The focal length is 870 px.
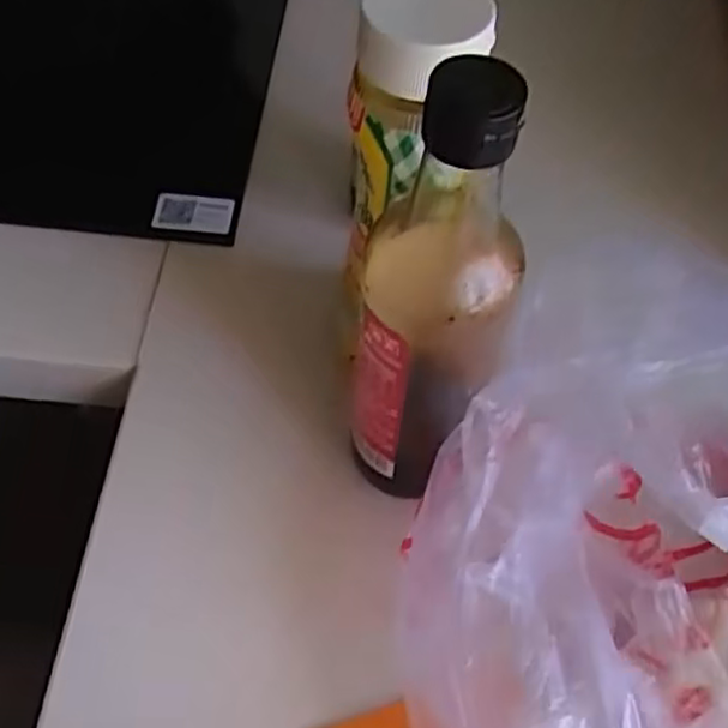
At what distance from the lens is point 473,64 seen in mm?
275

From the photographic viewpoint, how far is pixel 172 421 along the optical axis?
1.712 feet

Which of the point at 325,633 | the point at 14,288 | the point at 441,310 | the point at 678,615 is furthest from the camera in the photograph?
the point at 14,288

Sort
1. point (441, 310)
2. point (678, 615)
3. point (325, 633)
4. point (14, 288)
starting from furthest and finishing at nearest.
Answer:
point (14, 288) > point (325, 633) > point (678, 615) > point (441, 310)

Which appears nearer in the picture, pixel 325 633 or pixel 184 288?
pixel 325 633

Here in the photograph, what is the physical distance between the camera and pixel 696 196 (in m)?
0.932

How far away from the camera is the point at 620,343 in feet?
1.562

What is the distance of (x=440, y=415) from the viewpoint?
0.410 meters

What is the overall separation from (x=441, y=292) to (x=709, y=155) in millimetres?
698

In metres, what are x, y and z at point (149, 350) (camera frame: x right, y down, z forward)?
(-0.131, -0.008, 0.533)

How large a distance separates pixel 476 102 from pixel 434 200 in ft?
0.281

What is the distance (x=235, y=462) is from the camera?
0.511 m

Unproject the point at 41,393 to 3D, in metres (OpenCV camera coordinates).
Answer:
(-0.195, 0.018, 0.527)

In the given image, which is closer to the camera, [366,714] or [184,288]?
[366,714]

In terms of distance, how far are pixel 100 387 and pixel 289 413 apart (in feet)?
0.370

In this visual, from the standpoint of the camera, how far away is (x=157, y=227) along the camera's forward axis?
1.772ft

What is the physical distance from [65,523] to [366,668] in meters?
0.335

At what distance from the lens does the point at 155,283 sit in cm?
54.2

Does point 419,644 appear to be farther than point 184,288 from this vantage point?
No

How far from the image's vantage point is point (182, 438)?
1.699 feet

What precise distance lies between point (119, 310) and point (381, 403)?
8.96 inches

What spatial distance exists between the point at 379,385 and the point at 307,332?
0.172m

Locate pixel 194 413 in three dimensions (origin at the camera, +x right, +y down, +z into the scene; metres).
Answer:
(-0.102, 0.030, 0.522)
